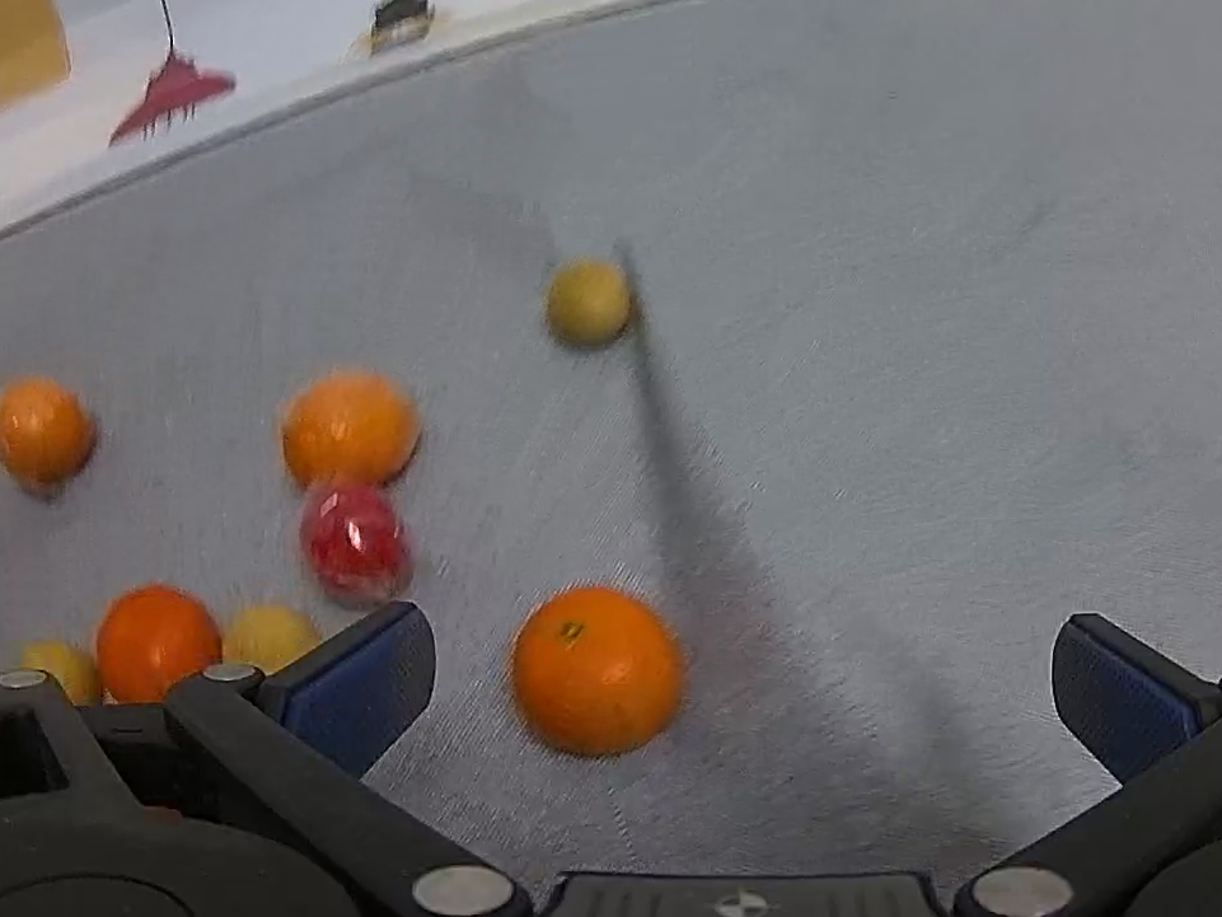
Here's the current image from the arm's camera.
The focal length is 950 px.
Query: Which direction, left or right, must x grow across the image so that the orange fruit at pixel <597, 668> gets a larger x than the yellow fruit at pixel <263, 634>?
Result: right
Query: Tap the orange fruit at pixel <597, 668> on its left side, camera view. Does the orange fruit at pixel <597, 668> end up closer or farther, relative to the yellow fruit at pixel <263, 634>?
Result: farther
